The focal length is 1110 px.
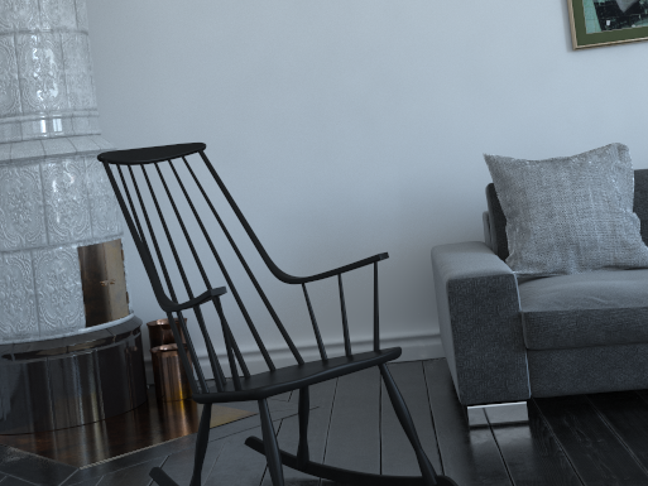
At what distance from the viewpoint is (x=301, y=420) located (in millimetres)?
3252

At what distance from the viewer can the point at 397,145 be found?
4.71m

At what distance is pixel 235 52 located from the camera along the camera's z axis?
15.4 ft

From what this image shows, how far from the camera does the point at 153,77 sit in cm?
473

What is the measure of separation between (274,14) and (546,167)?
135cm

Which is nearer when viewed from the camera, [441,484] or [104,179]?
[441,484]

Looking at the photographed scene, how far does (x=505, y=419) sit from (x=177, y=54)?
211cm

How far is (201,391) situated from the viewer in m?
2.99

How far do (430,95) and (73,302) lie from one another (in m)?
1.70

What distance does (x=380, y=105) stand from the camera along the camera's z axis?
4700mm

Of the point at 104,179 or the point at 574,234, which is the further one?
the point at 104,179

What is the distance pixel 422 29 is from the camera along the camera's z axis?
4658 millimetres

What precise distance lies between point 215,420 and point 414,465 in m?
1.00

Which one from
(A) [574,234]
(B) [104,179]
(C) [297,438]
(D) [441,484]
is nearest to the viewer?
(D) [441,484]

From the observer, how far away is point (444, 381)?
4.34 m

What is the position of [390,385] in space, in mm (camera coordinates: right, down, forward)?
(174, 371, 3007)

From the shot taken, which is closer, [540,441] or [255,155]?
[540,441]

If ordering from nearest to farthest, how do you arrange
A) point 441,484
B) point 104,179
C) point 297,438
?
point 441,484, point 297,438, point 104,179

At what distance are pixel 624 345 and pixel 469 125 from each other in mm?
1397

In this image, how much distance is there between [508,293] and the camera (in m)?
3.59

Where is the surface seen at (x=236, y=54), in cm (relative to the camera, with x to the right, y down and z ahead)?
(-37, -81, 471)

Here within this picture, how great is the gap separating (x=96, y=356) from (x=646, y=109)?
7.99ft

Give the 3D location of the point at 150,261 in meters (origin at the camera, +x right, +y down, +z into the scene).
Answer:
(-0.49, 0.05, 3.13)
